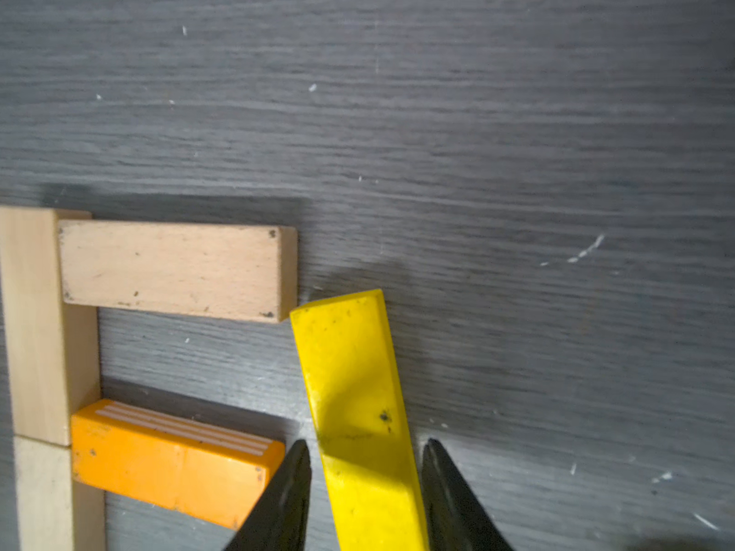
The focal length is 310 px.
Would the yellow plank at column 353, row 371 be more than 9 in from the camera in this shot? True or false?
False
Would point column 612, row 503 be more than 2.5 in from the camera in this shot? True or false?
True
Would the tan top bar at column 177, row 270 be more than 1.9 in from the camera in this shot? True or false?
True
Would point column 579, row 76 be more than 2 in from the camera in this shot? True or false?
True
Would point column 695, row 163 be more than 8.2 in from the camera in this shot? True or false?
False
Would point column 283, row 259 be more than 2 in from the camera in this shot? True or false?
True
